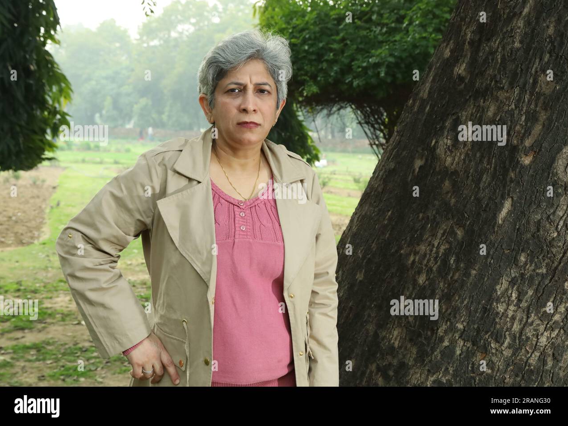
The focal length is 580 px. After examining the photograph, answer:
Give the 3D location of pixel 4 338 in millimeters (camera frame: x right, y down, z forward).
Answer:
(-2866, 1286, 5969)

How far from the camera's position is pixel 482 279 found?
102 inches

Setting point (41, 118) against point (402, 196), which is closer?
point (402, 196)

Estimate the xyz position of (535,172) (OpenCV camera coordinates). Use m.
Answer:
(1.10, -0.18, 2.55)

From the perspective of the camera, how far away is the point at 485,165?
2631 mm

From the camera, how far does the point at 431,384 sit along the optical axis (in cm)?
264

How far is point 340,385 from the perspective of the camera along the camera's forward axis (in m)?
2.89

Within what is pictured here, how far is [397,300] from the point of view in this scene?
9.13ft

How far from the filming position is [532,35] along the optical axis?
258cm

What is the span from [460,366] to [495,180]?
846 mm

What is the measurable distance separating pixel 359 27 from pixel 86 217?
4860mm

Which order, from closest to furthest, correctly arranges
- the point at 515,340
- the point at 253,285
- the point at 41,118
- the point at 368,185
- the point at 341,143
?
the point at 253,285, the point at 515,340, the point at 368,185, the point at 41,118, the point at 341,143

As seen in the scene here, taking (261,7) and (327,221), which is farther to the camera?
(261,7)

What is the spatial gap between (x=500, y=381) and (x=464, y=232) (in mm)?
677

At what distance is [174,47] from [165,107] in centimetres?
282

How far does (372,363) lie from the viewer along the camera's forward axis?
283cm

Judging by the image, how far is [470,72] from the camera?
274cm

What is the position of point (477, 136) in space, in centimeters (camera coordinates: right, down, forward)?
(88, -35, 266)

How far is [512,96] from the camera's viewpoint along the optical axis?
8.50 feet

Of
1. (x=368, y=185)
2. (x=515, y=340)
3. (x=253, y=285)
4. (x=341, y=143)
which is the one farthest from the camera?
(x=341, y=143)

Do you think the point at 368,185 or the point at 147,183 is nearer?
the point at 147,183

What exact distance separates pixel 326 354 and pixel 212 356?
435mm

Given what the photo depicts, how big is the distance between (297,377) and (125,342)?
56 cm
